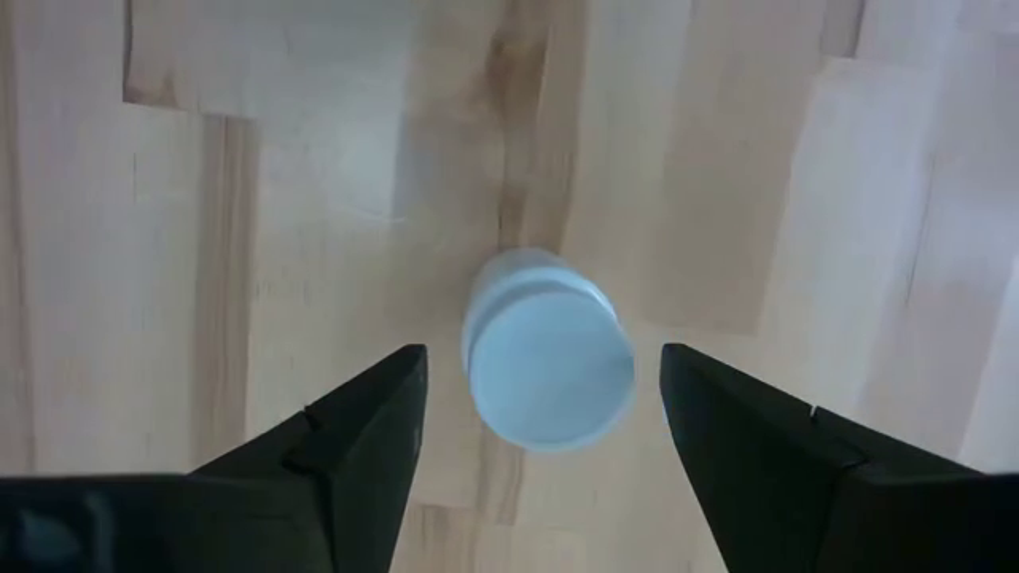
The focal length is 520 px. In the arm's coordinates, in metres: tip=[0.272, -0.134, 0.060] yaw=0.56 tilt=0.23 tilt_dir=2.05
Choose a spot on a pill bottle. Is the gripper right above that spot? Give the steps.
Pill bottle: at (545, 368)
Spot straight below the gripper: (556, 371)
Error right in the picture ≈ -0.002 m
Error up in the picture ≈ 0.000 m
Picture right, in the arm's axes = (cos(yaw), sin(yaw)) = (cos(0.56), sin(0.56)) = (0.847, 0.531)
Picture up, in the arm's axes = (-sin(yaw), cos(yaw)) = (-0.531, 0.847)
Move = error right · picture right + error up · picture up = -0.002 · (0.847, 0.531) + 0.000 · (-0.531, 0.847) = (-0.002, -0.001) m
New position = tip + move = (0.272, -0.134) + (-0.002, -0.001) = (0.270, -0.135) m
Distance to move = √((-0.002)² + (-0.001)²) = 0.002 m
Lined up (within 0.02 m)? 0.002 < 0.02, so yes
